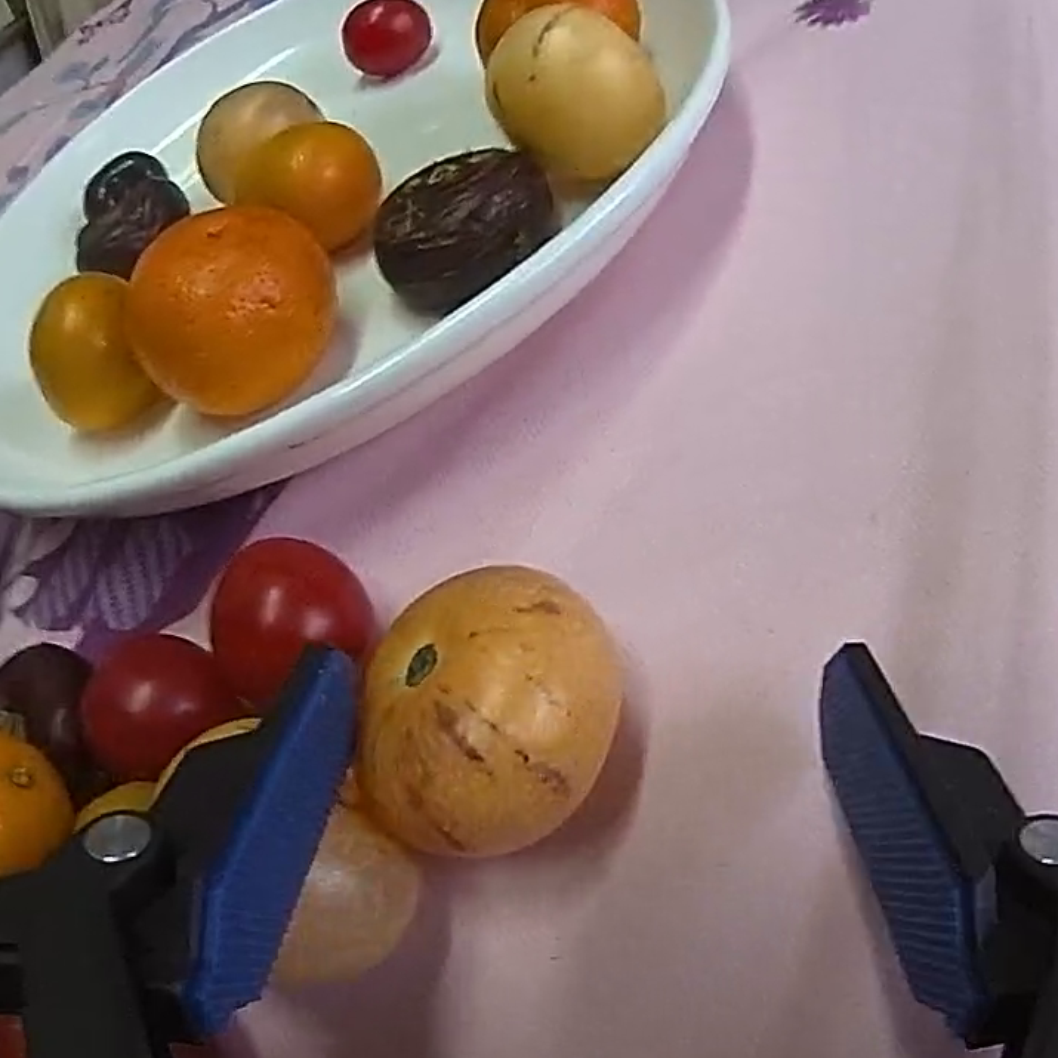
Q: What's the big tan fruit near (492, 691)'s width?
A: Around 1.4in
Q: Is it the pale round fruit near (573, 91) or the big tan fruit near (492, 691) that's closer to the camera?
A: The big tan fruit
